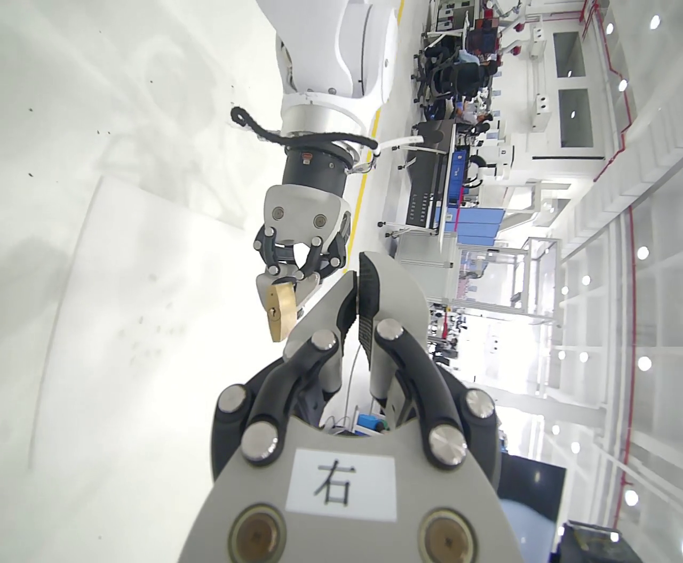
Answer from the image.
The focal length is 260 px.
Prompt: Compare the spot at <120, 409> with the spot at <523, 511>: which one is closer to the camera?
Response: The spot at <120, 409>.

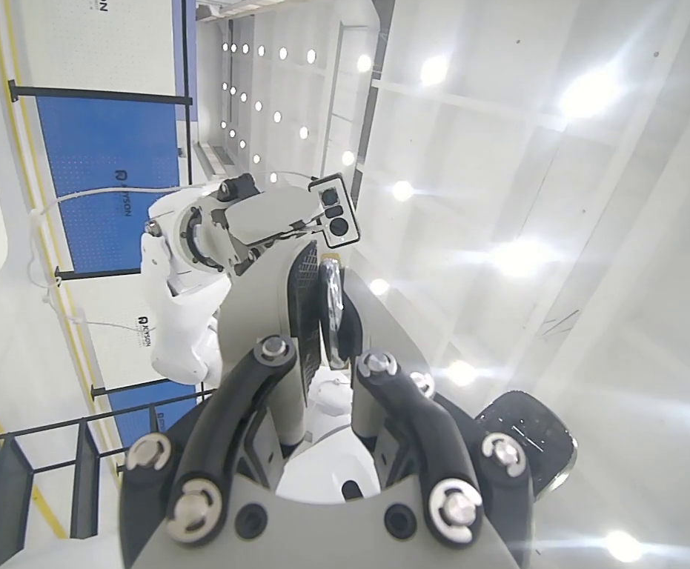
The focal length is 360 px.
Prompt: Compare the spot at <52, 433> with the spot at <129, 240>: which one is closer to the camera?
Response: The spot at <52, 433>.

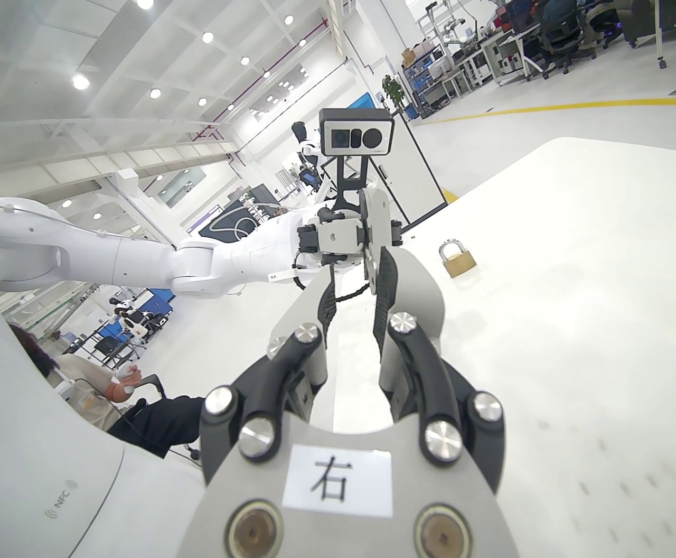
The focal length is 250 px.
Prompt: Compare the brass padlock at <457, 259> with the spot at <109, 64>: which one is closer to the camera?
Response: The brass padlock at <457, 259>.

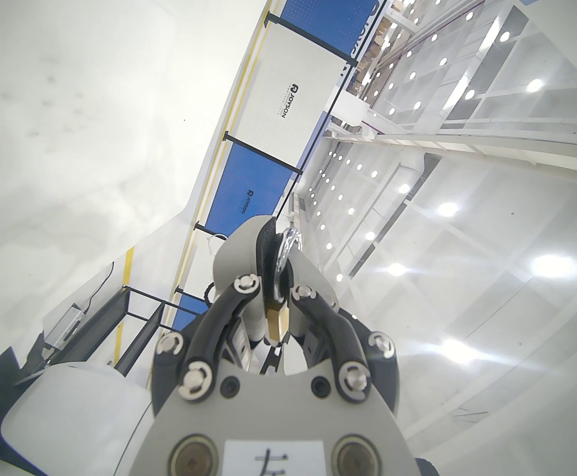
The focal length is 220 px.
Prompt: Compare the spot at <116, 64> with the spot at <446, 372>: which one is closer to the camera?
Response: The spot at <116, 64>.

